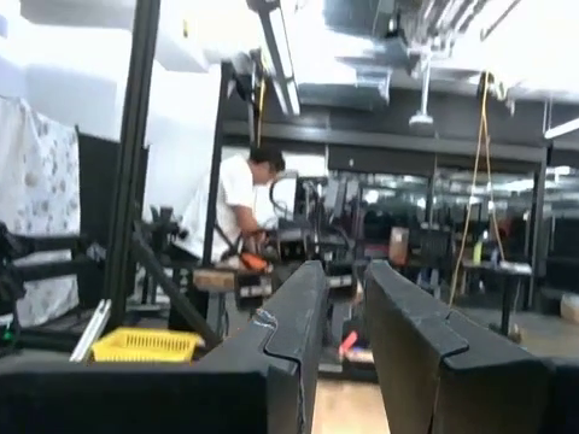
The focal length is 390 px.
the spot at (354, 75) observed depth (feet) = 12.9
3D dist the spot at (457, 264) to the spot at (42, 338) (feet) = 12.2
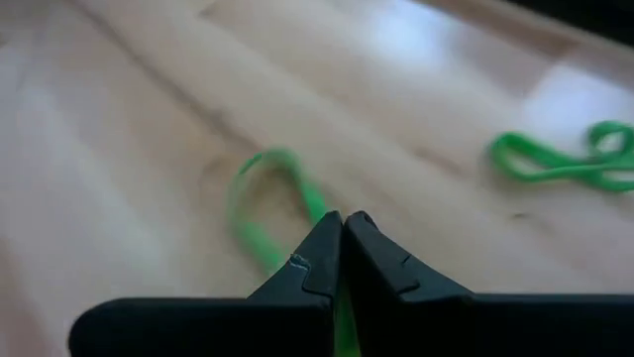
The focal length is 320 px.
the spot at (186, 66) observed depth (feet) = 0.5
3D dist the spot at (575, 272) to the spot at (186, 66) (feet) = 0.5
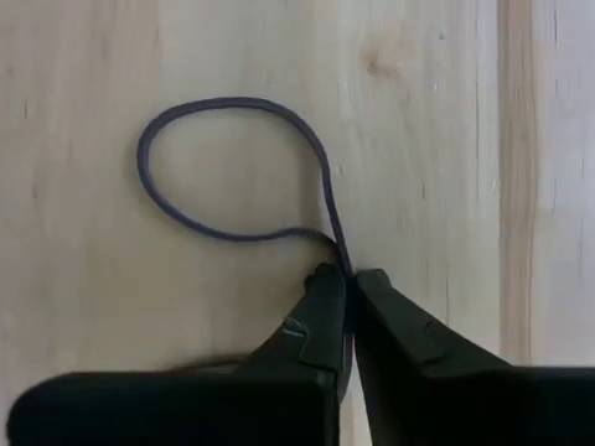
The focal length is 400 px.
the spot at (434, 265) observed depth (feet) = 0.3
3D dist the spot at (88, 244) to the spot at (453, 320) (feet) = 0.3
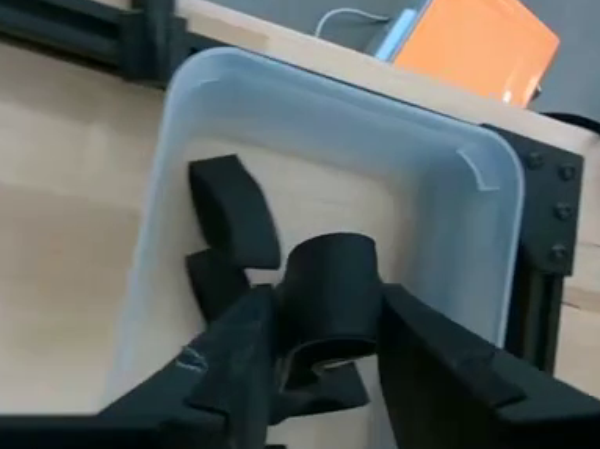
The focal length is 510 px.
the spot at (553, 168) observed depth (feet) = 0.8
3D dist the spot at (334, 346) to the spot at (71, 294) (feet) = 0.4
